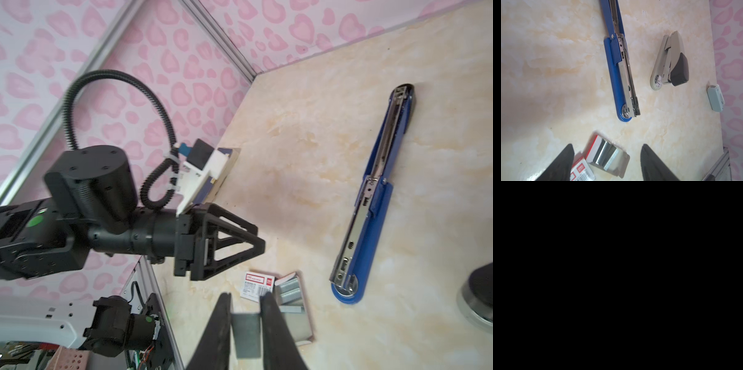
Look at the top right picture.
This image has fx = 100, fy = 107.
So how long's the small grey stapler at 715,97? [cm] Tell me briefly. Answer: Around 10.8 cm long.
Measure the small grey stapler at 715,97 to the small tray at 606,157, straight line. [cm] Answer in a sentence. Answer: That's roughly 48.6 cm.
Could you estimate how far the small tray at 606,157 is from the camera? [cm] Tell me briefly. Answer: Close to 17.5 cm.
